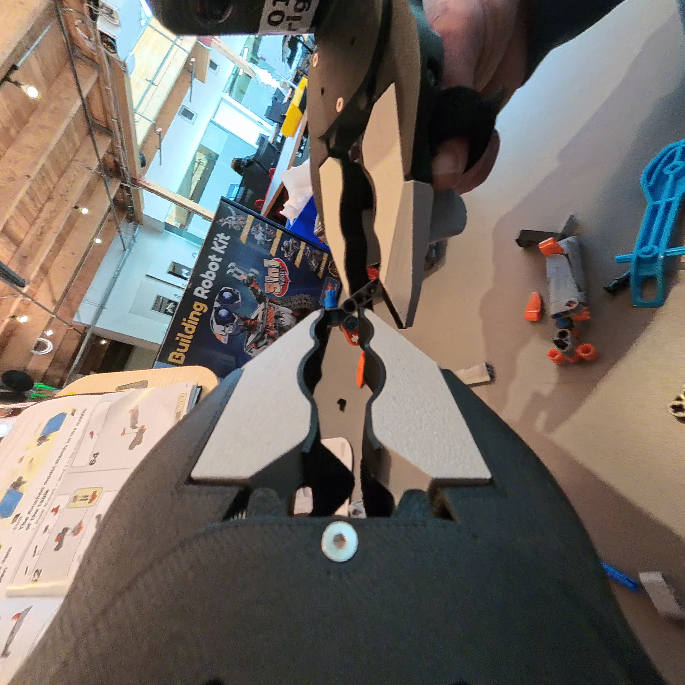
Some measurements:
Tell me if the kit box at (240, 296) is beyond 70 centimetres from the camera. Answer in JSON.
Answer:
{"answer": false}
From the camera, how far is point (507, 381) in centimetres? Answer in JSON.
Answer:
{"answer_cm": 21.0}
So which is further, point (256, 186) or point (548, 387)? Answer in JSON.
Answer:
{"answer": "point (256, 186)"}
